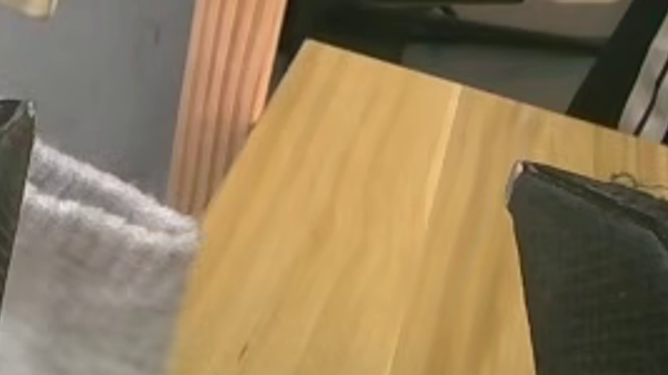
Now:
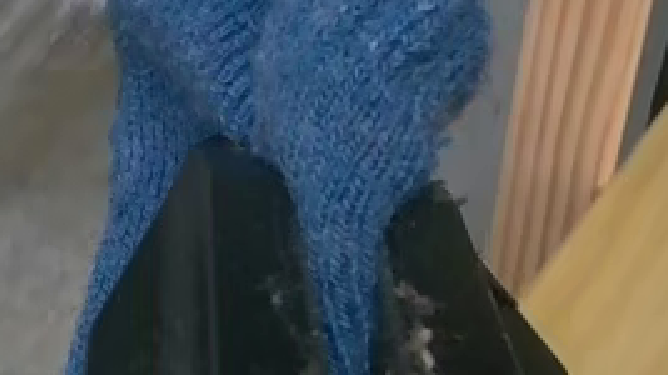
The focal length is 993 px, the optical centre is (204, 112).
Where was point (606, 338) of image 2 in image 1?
[261, 243]
